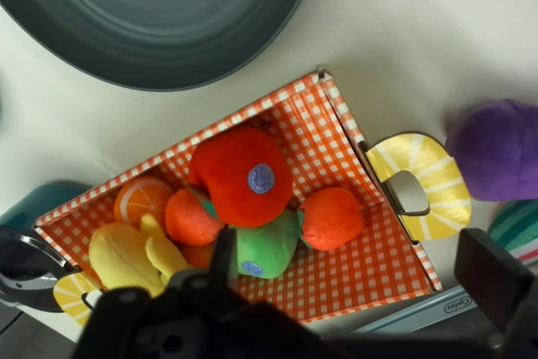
Question: Is the width of the round blue sticker at <261, 176> above 4.7 cm? Yes or no?
Answer: no

Question: Does the rounded red-orange toy at <332, 221> measure wider than 6.7 cm across? Yes or no?
Answer: no

Question: Give the 3D distance separating the grey round plate at <157, 39> and the round blue sticker at <261, 176>. Round it.
Answer: approximately 14 cm

